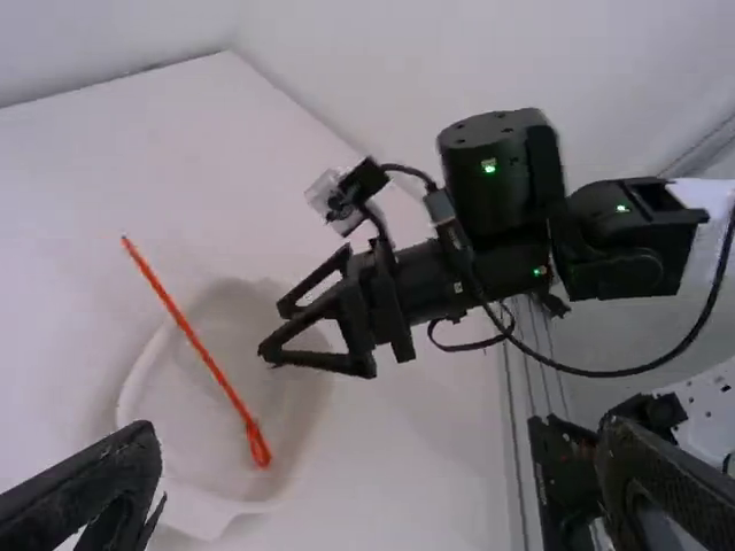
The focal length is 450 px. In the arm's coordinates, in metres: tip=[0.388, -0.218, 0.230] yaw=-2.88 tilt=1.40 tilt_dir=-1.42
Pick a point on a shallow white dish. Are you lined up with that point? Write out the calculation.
Shallow white dish: at (213, 482)
Where the gripper would land if lowered straight down: below the image
Error right in the image: about 0.027 m
Error up in the image: about 0.110 m
Image right, in the arm's axes = (cos(yaw), sin(yaw)) = (cos(-2.88), sin(-2.88)) = (-0.966, -0.259)
Image up, in the arm's axes = (-sin(yaw), cos(yaw)) = (0.259, -0.966)
Move = error right * image right + error up * image up = 0.027 * (-0.966, -0.259) + 0.110 * (0.259, -0.966) = (0.002, -0.113) m
Goal = tip + move = (0.388, -0.218) + (0.002, -0.113) = (0.390, -0.331) m
Distance to move = sqrt(0.002^2 + (-0.113)^2) = 0.113 m
Lined up (within 0.02 m)? 0.113 >= 0.02, so no
